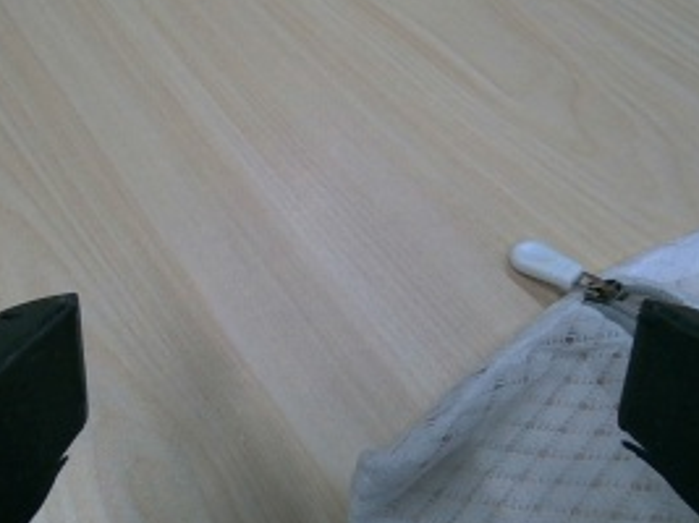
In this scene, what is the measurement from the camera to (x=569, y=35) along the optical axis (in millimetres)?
217

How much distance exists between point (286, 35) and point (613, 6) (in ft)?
0.410

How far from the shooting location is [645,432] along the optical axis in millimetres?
90

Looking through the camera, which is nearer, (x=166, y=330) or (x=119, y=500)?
(x=119, y=500)

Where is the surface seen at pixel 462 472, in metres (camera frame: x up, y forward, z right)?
(-0.048, 0.130, 0.025)

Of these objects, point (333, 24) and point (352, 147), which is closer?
point (352, 147)

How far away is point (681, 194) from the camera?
0.591ft

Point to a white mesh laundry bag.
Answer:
(577, 469)

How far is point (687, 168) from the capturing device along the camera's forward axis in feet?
0.611

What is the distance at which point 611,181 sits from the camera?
182 millimetres

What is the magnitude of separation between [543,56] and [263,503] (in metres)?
0.176

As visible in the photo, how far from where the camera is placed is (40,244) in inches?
6.16

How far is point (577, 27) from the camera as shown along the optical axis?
0.219 m

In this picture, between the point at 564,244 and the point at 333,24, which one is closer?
the point at 564,244

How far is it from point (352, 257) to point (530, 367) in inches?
2.14

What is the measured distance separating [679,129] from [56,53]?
215 mm

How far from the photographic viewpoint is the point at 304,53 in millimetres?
205

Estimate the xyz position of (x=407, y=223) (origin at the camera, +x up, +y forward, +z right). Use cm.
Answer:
(1.1, 16.9, 1.6)
